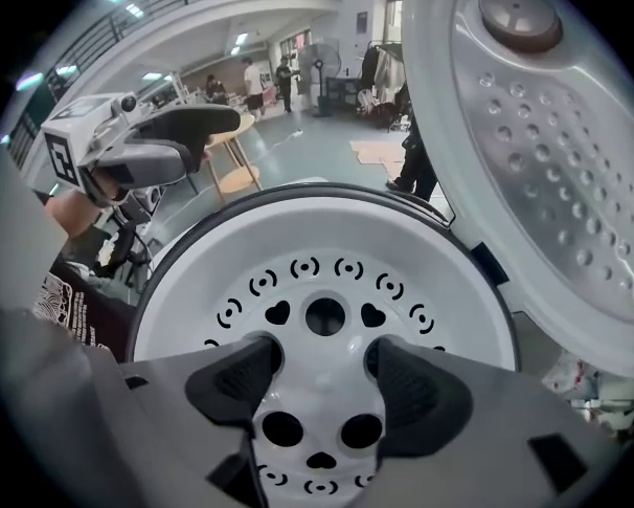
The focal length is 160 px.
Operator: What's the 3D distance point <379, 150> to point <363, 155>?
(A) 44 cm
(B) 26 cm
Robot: (A) 44 cm
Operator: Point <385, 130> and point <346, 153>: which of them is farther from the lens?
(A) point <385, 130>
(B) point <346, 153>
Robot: (A) point <385, 130>
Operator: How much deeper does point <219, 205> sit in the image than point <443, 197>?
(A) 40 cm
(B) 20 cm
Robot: (A) 40 cm
